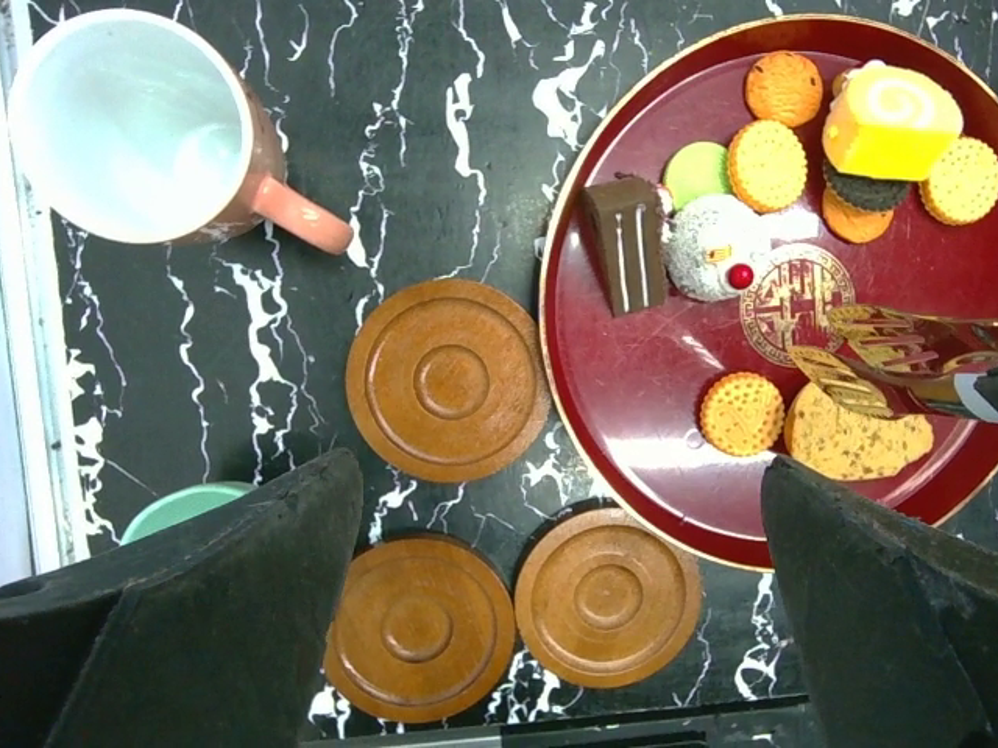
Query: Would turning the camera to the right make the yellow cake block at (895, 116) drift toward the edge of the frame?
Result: No
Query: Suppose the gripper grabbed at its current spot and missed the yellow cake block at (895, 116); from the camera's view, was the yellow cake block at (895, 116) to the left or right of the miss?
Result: Right
